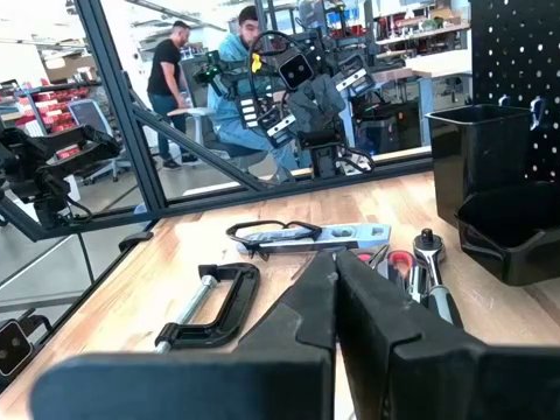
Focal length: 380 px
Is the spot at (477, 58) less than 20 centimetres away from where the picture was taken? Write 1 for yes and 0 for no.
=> 0
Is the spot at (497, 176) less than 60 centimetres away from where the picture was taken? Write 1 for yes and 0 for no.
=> 1
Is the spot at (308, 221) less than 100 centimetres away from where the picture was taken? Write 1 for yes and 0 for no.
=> 1
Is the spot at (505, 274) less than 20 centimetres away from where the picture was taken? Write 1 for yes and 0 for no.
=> 0
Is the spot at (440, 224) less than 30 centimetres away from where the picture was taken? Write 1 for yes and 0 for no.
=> 0
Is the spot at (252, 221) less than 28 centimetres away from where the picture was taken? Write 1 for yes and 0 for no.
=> 0
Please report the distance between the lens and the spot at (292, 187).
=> 77.0 centimetres
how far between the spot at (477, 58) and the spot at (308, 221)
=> 33.2 centimetres
